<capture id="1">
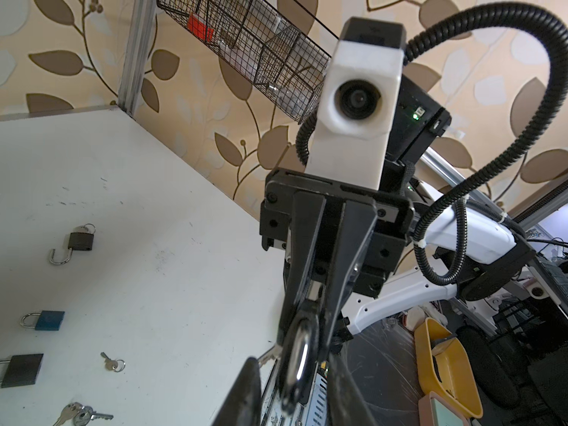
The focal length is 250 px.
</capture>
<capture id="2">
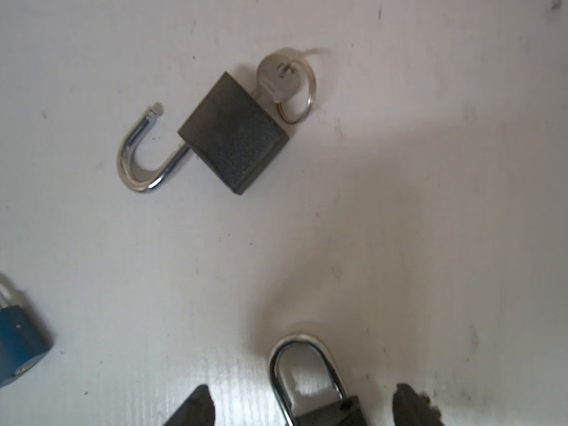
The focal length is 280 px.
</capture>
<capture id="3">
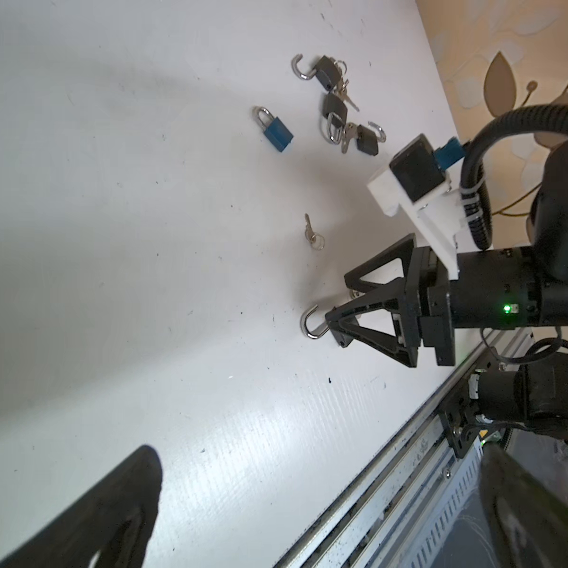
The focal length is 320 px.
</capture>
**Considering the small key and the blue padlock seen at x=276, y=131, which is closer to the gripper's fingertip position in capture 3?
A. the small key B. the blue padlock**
B.

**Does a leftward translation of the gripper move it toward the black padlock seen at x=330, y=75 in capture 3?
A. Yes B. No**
B.

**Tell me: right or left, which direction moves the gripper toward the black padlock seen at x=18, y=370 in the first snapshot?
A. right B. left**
B.

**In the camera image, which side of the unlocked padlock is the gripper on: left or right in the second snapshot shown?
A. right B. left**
A.

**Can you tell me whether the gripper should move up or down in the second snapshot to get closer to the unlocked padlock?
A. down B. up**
B.

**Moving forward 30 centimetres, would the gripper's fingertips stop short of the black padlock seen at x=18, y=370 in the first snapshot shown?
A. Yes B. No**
B.

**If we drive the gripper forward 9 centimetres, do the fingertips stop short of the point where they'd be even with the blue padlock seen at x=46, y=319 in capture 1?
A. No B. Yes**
B.

